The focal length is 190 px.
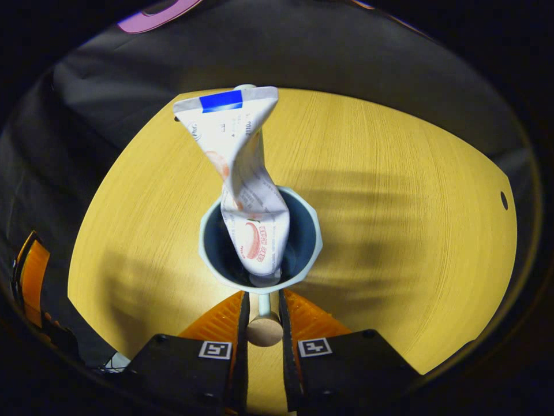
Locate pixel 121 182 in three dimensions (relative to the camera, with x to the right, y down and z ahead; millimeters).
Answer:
(-370, -74, 323)

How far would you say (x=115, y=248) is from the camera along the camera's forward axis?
0.253m

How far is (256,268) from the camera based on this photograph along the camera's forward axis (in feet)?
0.353

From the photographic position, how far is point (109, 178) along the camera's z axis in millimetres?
336

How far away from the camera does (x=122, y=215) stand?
0.284m

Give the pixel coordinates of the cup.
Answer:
(304, 242)

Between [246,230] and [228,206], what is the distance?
1.7 centimetres

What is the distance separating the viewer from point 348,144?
0.306m

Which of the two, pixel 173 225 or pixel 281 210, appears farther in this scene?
pixel 173 225

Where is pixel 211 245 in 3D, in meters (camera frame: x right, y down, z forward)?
(-0.042, 0.028, 0.112)

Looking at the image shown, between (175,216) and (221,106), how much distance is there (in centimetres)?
26.0

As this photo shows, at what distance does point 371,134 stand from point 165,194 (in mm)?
421

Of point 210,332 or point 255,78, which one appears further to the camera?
point 255,78

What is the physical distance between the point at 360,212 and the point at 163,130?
1.642 ft

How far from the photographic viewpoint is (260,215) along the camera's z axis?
0.096m

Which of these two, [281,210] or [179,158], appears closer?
[281,210]

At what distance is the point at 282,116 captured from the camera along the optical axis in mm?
346

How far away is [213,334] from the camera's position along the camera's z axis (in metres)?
0.070

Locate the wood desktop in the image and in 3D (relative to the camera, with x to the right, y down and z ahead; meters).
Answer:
(389, 173), at (0.197, -0.070, 0.276)
